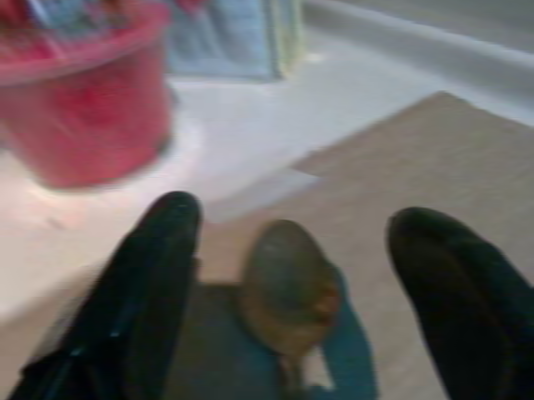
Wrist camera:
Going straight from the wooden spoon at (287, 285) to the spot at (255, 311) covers 2 cm.
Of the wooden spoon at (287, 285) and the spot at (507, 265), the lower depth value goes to the spot at (507, 265).
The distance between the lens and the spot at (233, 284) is 17 cm.
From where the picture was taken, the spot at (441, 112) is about 26 cm away.
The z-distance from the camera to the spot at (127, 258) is 7 cm.
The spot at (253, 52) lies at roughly 30 cm from the camera.
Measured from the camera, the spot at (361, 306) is 16 cm away.
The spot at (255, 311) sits 16 cm from the camera.
